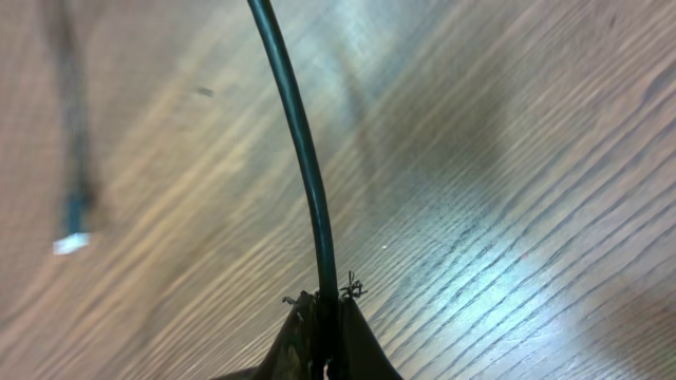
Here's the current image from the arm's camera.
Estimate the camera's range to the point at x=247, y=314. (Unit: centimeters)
21.0
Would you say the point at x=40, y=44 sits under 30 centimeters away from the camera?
yes
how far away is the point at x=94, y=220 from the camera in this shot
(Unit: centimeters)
20.4
